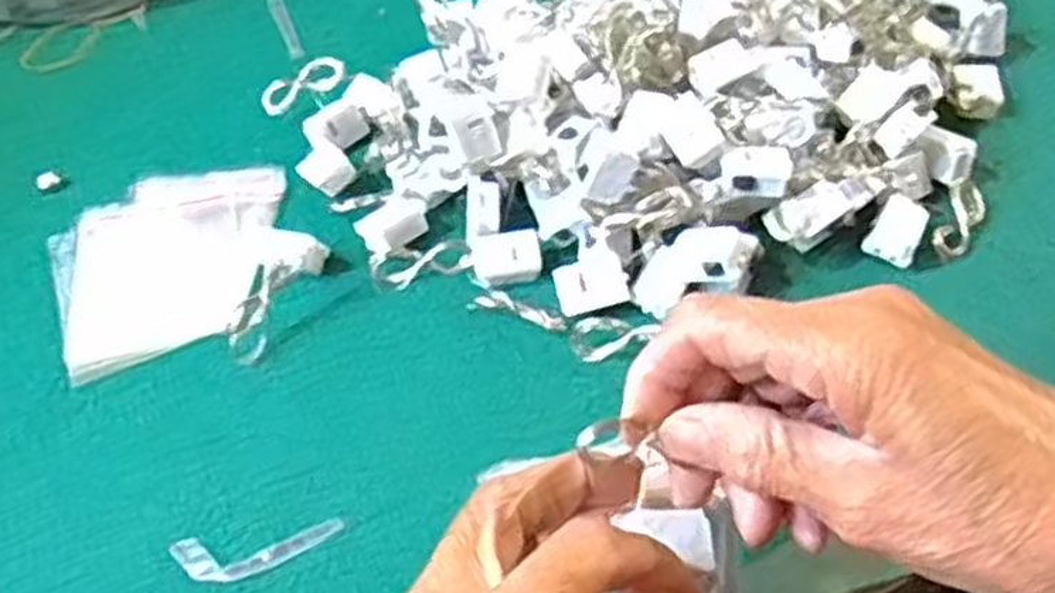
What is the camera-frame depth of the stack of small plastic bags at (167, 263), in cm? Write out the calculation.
Edge pixels: (51, 273), (287, 187)
Physical size across the view ≈ 10.9 cm
Size in the image = √((287 - 51)² + (273 - 187)²) = 251 px
Focal length ≈ 1050 px
Distance = focal length · physical size / size in the image = 1050 · 10.9 / 251 = 45.6 cm
